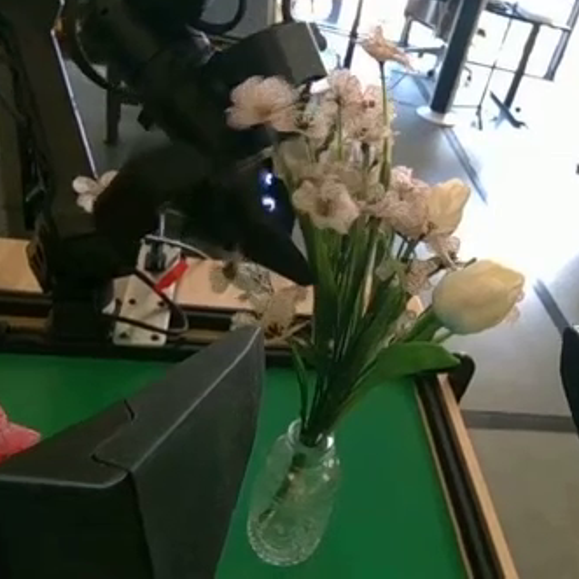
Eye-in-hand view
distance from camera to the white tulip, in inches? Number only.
10.7
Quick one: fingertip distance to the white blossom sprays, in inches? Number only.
8.3
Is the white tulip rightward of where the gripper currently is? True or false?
True.
